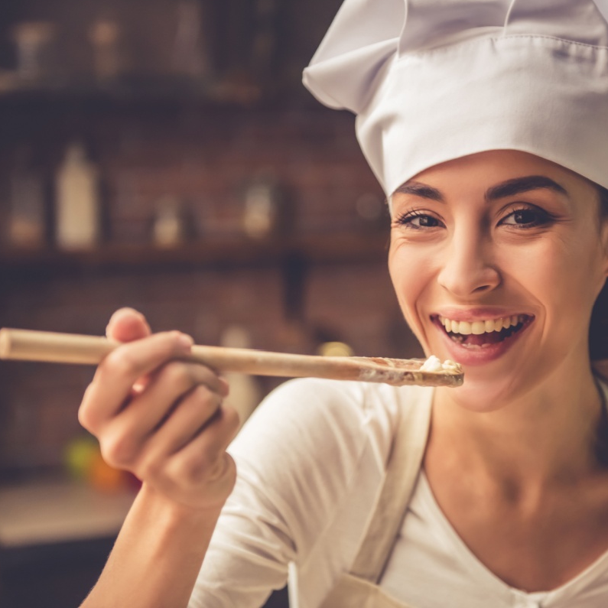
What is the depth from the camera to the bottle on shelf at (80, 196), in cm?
317.0
